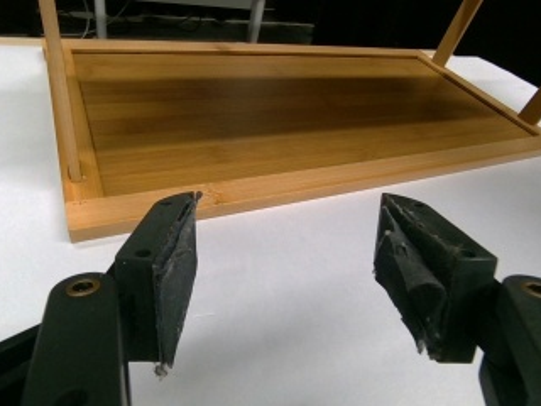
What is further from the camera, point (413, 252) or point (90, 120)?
point (90, 120)

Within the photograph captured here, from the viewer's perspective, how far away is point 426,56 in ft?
1.66

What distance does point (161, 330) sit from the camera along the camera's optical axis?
7.3 centimetres

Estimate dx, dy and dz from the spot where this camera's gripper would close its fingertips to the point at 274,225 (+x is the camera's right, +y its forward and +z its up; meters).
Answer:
(-0.003, 0.108, -0.006)

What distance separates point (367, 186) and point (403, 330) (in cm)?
11.1

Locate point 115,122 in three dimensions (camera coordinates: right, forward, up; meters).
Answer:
(-0.108, 0.253, 0.056)

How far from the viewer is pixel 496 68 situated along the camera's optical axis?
566mm

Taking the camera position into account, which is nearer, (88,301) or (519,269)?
(88,301)

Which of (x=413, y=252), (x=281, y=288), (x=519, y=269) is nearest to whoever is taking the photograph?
(x=413, y=252)

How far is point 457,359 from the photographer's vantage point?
0.08m

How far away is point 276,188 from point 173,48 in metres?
0.21

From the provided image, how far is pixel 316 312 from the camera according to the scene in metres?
0.19

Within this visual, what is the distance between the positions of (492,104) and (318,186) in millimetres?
302

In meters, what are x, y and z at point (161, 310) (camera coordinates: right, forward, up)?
(-0.022, 0.072, -0.021)

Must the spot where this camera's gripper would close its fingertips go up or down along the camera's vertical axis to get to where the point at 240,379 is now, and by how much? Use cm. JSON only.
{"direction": "down", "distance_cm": 6.7}

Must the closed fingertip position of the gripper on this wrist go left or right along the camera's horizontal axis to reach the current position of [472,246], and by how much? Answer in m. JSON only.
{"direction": "right", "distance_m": 0.036}

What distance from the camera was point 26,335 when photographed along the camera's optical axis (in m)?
0.06

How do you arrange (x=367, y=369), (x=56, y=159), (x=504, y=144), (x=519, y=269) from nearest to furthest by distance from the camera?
(x=367, y=369) < (x=56, y=159) < (x=519, y=269) < (x=504, y=144)

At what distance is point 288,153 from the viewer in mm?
272

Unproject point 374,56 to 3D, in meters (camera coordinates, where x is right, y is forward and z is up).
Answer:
(0.131, 0.469, 0.185)

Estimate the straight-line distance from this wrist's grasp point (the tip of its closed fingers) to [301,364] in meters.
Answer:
0.08

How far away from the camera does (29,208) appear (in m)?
0.19

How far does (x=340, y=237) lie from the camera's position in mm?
228

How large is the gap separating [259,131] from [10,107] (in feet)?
0.58

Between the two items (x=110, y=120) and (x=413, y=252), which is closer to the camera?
(x=413, y=252)

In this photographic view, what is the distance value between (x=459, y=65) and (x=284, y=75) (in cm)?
31.6

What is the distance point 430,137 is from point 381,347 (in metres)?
0.23
